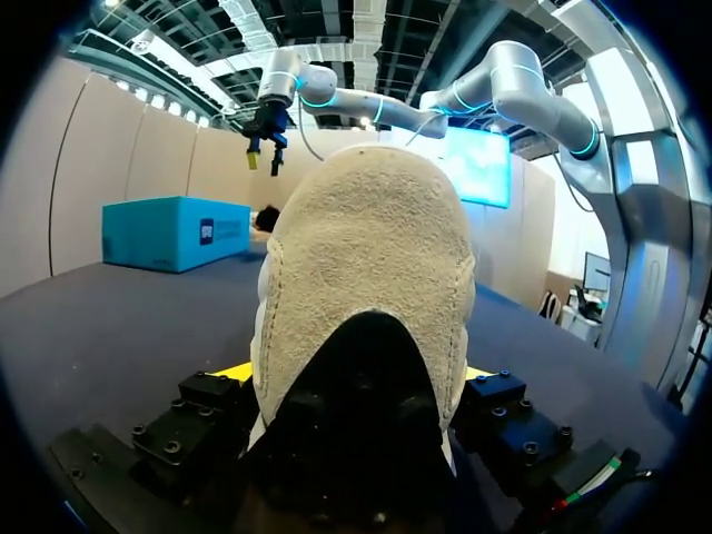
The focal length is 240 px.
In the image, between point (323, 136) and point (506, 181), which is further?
point (323, 136)

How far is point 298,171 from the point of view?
2307 millimetres

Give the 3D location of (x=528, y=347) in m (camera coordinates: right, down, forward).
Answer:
(0.195, 0.084, 0.200)

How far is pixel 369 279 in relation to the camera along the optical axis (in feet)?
0.180

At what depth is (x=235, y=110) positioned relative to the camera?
3.977 metres

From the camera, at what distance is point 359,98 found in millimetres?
558

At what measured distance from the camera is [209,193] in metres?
2.067

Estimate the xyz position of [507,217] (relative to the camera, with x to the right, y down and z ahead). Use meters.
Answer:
(1.570, -0.560, 1.988)

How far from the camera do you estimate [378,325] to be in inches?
2.05

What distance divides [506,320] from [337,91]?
0.698 metres

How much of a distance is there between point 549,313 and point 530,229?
98.4 centimetres

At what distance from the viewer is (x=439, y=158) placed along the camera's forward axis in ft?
5.552

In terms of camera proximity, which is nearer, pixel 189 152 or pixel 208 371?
pixel 208 371

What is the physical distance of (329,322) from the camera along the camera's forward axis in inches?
2.13

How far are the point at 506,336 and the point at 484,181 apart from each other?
1.808 m

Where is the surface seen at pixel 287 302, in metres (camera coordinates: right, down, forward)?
(-0.016, 0.007, 0.055)

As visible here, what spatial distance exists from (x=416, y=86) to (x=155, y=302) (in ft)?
18.208

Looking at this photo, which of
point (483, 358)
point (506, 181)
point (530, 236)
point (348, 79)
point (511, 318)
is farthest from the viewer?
point (348, 79)

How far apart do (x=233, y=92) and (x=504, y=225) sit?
5.655 metres

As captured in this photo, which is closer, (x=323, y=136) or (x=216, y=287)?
(x=216, y=287)

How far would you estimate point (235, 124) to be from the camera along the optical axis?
436.5 cm

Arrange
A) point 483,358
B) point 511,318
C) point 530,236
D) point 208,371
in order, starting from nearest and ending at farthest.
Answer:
point 208,371
point 483,358
point 511,318
point 530,236

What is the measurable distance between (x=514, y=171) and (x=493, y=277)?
3.815 ft
